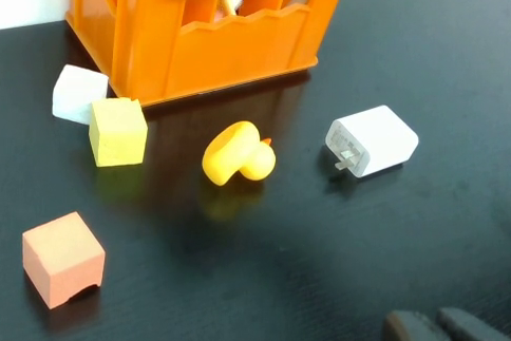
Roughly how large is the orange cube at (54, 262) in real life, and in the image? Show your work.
True size ≈ 5.0 cm
Edge pixels: (28, 276), (97, 241)
Apparent size = √((97 - 28)² + (276 - 241)²) = 77 px
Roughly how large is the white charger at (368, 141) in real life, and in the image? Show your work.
True size ≈ 6.2 cm
Edge pixels: (334, 154), (408, 127)
Apparent size = √((408 - 334)² + (154 - 127)²) = 79 px
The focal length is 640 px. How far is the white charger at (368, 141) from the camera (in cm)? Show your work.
Distance = focal length · true size / apparent size = 640 · 6.2 / 79 = 50.2 cm
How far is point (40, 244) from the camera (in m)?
0.377
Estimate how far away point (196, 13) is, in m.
0.483
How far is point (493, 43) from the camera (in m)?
0.678
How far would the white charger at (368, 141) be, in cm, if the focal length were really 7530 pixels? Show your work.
Distance = focal length · true size / apparent size = 7530 · 6.2 / 79 = 591.0 cm
